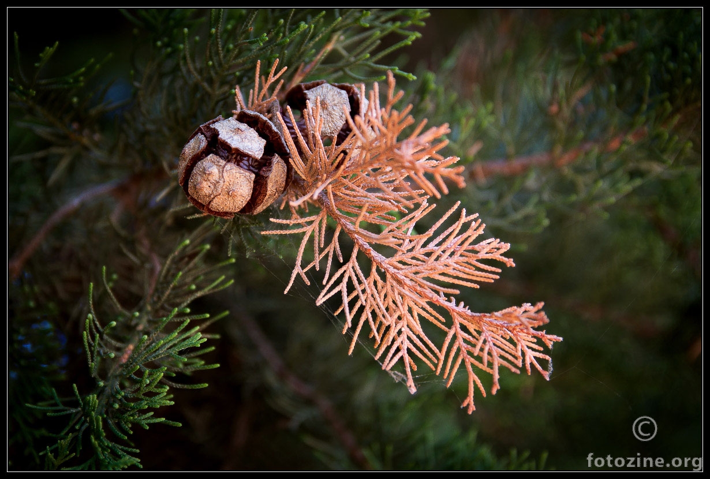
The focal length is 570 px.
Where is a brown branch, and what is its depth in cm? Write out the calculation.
Pixel: (546, 158)
Edge pixels: (469, 173), (646, 134)
Apparent size = sqrt((646 - 469)**2 + (173 - 134)**2) = 181 px
Real size ~ 7.2 cm
Depth = focal length * real size / apparent size = 570 * 7.2 / 181 = 22.7 cm
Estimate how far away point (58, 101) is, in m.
0.175
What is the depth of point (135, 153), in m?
0.187
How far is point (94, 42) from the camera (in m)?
0.272
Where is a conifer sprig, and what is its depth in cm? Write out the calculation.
Pixel: (400, 252)
Edge pixels: (270, 82), (497, 388)
Apparent size = sqrt((497 - 270)**2 + (388 - 82)**2) = 381 px
Real size ~ 9.3 cm
Depth = focal length * real size / apparent size = 570 * 9.3 / 381 = 13.9 cm
